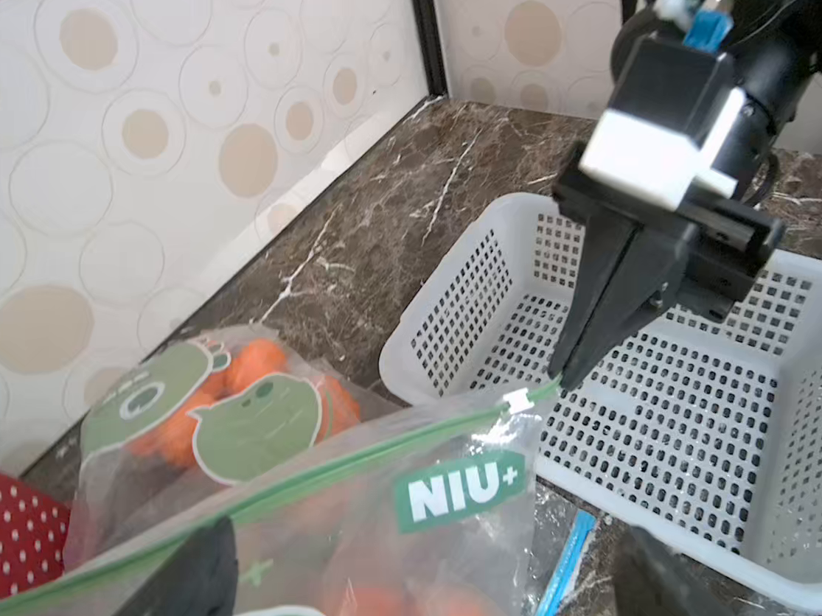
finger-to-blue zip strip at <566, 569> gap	0.369 metres.
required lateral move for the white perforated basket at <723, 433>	Right.
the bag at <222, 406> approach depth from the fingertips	0.292 metres.
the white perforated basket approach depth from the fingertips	0.266 metres.
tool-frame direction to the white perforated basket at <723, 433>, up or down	Down.
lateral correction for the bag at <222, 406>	Left.
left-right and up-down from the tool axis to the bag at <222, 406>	0.183 metres left, 0.225 metres down.
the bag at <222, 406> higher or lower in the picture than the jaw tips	Higher.
